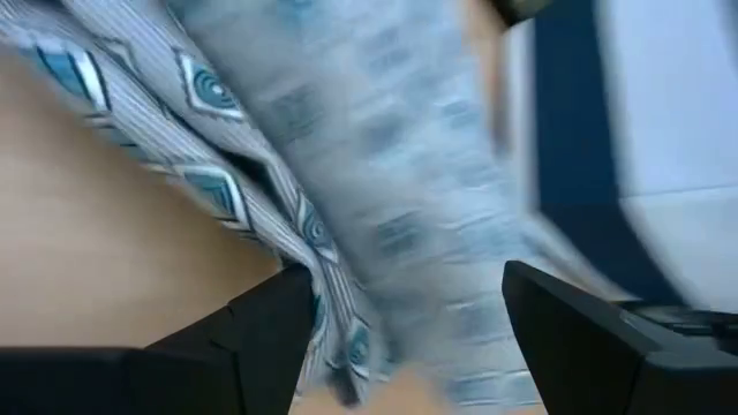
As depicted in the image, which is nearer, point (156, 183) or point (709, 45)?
point (156, 183)

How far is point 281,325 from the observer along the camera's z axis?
7.8 cm

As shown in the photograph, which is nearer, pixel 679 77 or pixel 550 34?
pixel 679 77

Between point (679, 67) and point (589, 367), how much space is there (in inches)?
10.99

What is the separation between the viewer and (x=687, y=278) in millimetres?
314

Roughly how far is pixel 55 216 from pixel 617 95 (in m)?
0.336

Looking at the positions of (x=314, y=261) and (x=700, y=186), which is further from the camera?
(x=700, y=186)

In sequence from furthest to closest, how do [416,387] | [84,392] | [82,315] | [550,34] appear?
[550,34]
[416,387]
[82,315]
[84,392]

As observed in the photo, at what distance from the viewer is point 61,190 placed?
0.317 ft

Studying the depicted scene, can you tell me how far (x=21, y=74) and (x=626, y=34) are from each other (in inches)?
14.14

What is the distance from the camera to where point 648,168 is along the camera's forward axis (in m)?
0.246

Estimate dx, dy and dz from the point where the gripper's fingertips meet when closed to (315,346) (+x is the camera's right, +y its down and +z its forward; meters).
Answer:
(-0.027, 0.021, 0.003)

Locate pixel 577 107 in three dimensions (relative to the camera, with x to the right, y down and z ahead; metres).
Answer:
(0.167, -0.085, 0.302)

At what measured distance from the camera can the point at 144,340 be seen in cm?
10.4

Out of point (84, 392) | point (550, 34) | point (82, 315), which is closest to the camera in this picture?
point (84, 392)

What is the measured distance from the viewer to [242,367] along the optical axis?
0.200 feet

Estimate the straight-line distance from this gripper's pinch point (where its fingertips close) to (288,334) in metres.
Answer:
0.041

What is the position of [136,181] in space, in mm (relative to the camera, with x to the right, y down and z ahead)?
(-68, -9, 107)

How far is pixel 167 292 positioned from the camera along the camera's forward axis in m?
0.109

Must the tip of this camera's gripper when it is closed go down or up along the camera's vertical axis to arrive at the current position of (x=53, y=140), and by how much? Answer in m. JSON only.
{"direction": "up", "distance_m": 0.038}

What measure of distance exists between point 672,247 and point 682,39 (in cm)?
14.5

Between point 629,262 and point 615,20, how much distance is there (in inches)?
7.84

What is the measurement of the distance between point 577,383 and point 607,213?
225 millimetres

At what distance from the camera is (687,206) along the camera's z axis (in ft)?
0.734

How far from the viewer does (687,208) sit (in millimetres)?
224

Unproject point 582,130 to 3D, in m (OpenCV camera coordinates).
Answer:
(0.166, -0.064, 0.292)

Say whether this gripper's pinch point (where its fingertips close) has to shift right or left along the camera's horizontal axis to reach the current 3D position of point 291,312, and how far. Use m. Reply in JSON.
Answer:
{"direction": "left", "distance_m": 0.028}
